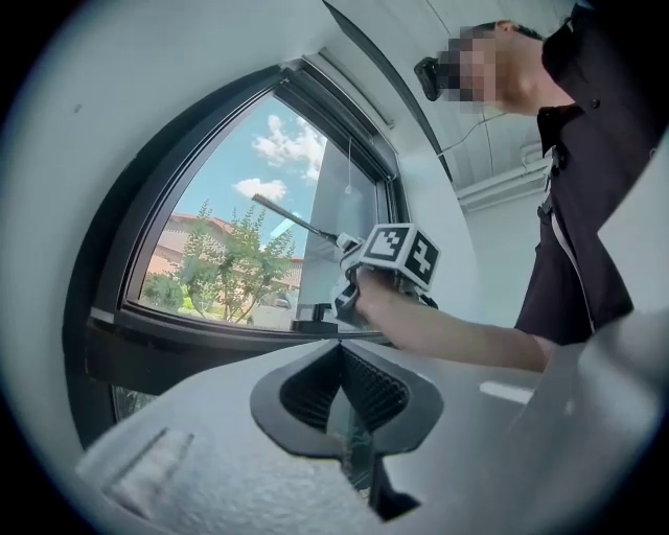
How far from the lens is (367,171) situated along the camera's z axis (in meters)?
0.74

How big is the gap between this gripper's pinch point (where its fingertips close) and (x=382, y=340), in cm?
33.8

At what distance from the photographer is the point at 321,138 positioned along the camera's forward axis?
58.8cm

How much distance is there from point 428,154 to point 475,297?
0.76 m

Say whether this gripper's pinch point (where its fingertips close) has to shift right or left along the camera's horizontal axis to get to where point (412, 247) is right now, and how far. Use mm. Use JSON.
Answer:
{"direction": "right", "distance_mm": 79}

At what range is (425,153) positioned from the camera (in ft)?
2.31

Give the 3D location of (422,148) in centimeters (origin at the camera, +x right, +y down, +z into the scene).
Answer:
(48.8, -65.8, 72.5)

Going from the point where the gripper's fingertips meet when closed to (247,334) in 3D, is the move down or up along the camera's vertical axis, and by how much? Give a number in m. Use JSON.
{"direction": "down", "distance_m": 0.045}

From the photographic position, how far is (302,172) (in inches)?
20.65

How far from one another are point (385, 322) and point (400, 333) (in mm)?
25

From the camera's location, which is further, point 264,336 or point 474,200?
point 474,200

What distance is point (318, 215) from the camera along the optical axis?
0.56 meters

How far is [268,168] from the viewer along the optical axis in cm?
43.1

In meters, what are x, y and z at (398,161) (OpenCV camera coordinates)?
(0.370, -0.618, 0.826)

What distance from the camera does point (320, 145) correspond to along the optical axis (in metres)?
0.58

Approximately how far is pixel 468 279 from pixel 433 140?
4.880ft

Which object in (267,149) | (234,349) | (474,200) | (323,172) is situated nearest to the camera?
(234,349)

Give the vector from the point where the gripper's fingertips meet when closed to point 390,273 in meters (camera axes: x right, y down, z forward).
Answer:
(0.067, -0.039, 0.108)

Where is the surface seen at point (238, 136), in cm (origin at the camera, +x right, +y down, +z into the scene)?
(-29.0, -37.3, 34.3)

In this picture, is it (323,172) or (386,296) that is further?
(323,172)

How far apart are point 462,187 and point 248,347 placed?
8.142 ft

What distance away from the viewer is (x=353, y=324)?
248 millimetres

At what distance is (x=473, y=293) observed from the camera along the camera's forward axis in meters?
0.42

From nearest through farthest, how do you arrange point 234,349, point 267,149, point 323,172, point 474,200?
point 234,349 → point 267,149 → point 323,172 → point 474,200

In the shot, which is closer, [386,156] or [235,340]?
[235,340]

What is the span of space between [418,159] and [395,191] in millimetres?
264

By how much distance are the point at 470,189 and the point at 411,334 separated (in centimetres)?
215.7
